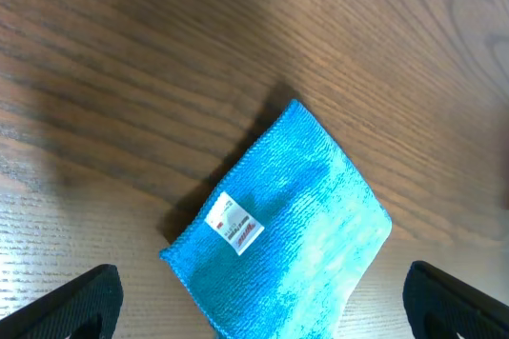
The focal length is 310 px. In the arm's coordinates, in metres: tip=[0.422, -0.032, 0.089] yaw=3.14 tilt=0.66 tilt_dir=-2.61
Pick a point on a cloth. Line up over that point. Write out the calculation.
Cloth: at (283, 235)
Where the gripper would land: (158, 206)
Offset right in the image ~ 0.056 m
Offset up in the image ~ -0.015 m
Image right, in the arm's axes = (cos(yaw), sin(yaw)) = (cos(3.14), sin(3.14)) = (-1.000, 0.002)
Image up, in the arm's axes = (-sin(yaw), cos(yaw)) = (-0.002, -1.000)
Move = offset right * image right + offset up * image up = 0.056 * (-1.000, 0.002) + (-0.015) * (-0.002, -1.000) = (-0.056, 0.015) m
Goal = tip + move = (0.422, -0.032) + (-0.056, 0.015) = (0.366, -0.017) m
Length of the move = sqrt((-0.056)**2 + 0.015**2) = 0.058 m
Lined up before the move (within 0.02 m)? 0.058 >= 0.02, so no
